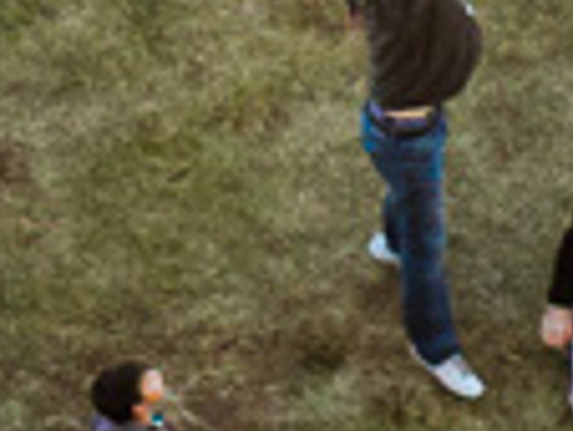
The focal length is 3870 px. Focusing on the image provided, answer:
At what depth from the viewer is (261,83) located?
1217 centimetres

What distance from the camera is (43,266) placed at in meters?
11.5

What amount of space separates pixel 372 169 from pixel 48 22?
4.15ft

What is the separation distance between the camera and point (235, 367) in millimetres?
11143

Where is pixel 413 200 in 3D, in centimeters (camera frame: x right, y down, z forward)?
(34, -4, 1062)

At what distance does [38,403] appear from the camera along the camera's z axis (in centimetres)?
1105

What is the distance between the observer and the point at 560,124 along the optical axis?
1196cm

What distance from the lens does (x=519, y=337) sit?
1121 centimetres

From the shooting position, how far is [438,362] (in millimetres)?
11033

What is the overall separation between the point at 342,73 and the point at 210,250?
0.93 m

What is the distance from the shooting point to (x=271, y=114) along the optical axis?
475 inches

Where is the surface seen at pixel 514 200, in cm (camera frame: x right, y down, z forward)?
(68, -4, 1169)

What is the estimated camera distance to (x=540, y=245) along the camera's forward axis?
11.5 m

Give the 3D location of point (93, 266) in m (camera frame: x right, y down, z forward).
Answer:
(-0.55, 0.15, 11.50)
